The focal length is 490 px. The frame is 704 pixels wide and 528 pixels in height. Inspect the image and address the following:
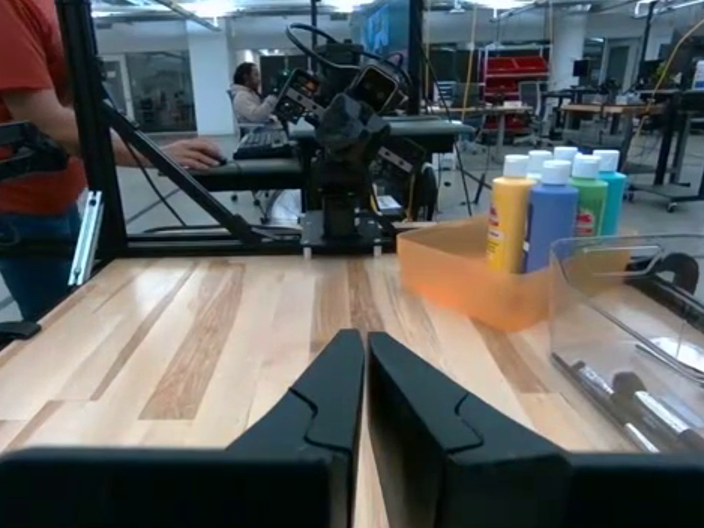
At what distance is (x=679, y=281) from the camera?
25.10 inches

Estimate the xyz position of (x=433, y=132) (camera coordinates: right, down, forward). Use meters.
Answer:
(0.210, -0.344, 1.298)

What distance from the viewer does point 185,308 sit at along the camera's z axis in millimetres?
579

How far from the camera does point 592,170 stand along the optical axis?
1.867 feet

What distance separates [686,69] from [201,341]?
17.987ft

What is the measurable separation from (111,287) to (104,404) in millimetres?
288

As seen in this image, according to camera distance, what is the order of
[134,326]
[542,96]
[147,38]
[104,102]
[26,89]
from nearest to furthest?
1. [134,326]
2. [104,102]
3. [26,89]
4. [147,38]
5. [542,96]

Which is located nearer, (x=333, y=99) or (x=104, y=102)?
(x=333, y=99)

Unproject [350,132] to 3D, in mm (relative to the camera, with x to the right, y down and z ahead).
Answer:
(-2, -143, 534)

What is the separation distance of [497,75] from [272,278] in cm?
491.0

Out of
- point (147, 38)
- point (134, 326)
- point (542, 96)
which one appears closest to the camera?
point (134, 326)

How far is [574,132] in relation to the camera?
205.17 inches

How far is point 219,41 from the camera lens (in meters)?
4.280

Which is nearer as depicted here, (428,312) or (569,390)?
(569,390)

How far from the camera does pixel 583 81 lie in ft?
16.494

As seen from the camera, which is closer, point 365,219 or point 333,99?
point 333,99

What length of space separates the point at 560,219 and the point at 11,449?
0.544m

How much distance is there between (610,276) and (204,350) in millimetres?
504

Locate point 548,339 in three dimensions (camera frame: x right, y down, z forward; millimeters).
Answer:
(199, 77, 508)

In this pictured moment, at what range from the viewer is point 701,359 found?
0.472m

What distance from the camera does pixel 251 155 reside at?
1.359 m

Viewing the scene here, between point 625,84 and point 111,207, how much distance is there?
18.321 feet

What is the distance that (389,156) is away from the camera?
594 millimetres
